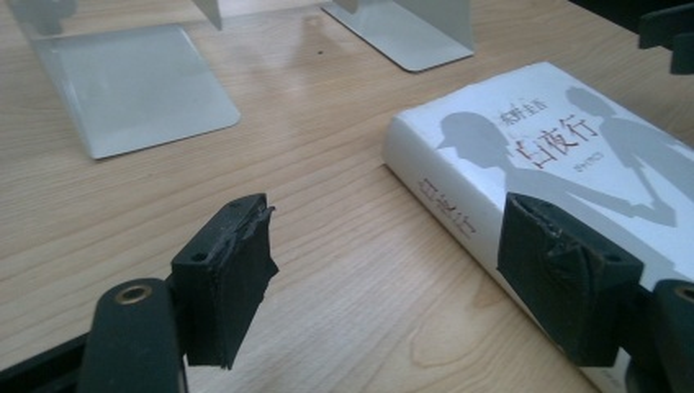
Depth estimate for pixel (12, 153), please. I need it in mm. ~184 millimetres
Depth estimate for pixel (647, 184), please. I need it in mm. ~182 millimetres
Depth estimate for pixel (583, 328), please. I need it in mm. ~67 millimetres
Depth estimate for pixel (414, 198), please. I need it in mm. ~209 millimetres
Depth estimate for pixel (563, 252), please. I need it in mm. ~72 millimetres
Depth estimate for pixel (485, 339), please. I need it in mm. ~161 millimetres
